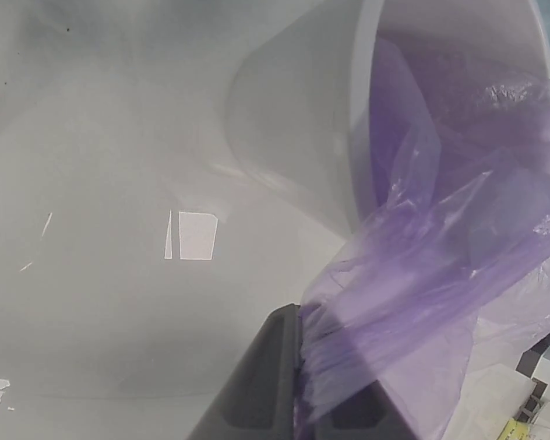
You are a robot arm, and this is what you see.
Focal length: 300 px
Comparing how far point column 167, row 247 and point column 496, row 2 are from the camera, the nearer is point column 496, row 2.
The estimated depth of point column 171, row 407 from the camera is 373 mm.
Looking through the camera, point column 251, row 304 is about 384 mm away.
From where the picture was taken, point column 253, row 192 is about 344 mm away.
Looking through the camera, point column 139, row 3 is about 231 mm away.
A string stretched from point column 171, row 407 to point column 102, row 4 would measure 475 mm.
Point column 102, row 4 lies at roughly 217 mm from the camera.
